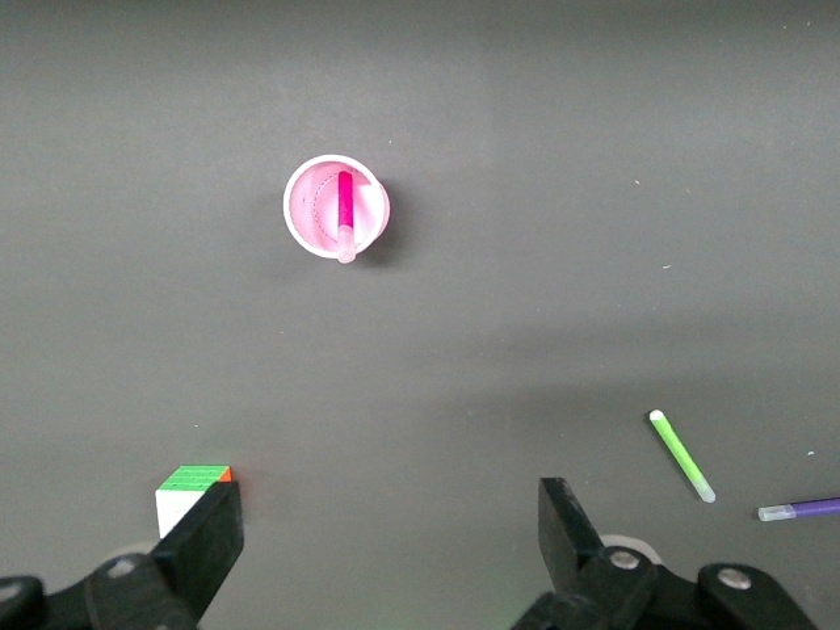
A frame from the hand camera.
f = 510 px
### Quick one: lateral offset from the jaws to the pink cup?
Left: 4 inches.

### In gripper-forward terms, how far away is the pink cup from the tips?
14 inches.

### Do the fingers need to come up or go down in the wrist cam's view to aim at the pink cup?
Up.

